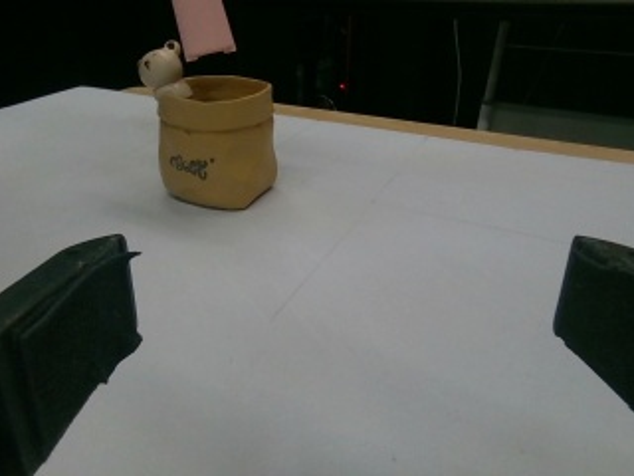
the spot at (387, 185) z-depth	32.8 cm
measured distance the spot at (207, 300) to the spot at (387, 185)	17.0 cm
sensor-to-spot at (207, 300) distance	22.0 cm
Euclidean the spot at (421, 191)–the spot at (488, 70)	139.7 cm
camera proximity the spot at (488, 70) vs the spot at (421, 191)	the spot at (421, 191)
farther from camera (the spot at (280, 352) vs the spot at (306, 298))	the spot at (306, 298)
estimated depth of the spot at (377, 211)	29.5 cm
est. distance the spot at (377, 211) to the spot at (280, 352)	13.7 cm
